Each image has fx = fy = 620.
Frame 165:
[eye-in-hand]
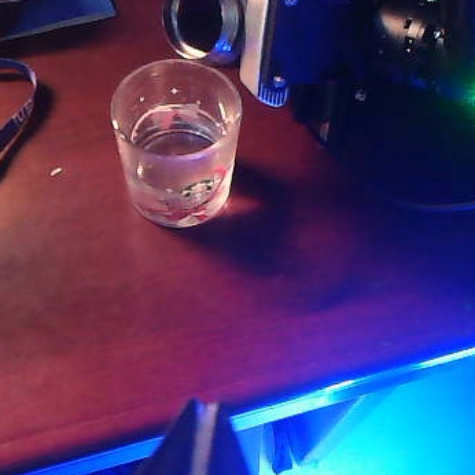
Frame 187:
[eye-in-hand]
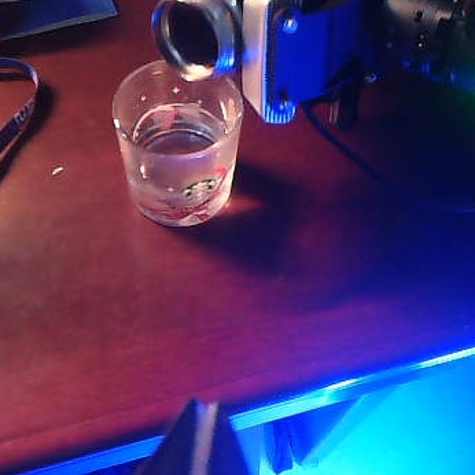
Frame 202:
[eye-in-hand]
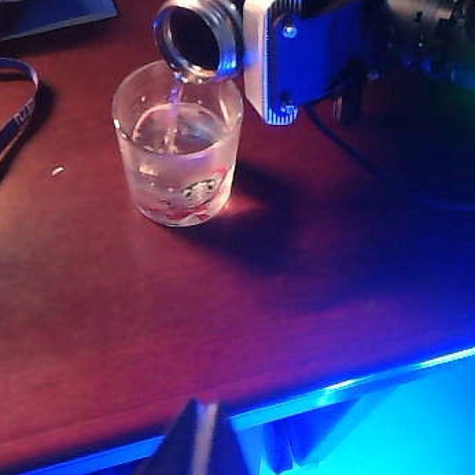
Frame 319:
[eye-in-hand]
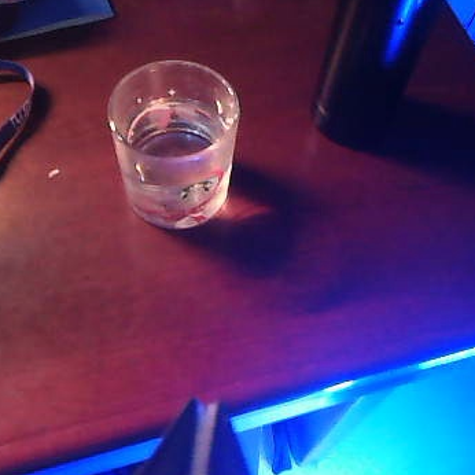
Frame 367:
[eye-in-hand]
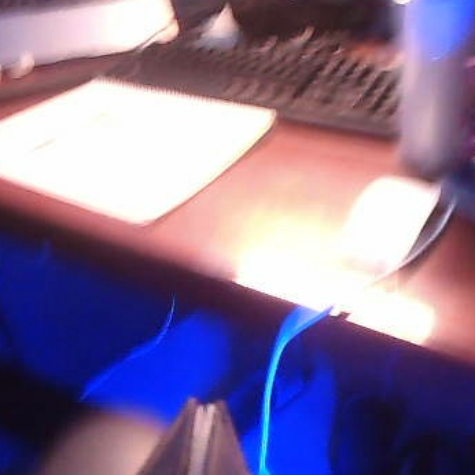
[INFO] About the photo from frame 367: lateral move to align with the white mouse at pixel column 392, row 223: right by 110 mm
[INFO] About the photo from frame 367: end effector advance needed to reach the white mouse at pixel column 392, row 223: 360 mm
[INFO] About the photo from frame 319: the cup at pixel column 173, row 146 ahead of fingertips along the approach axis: 317 mm
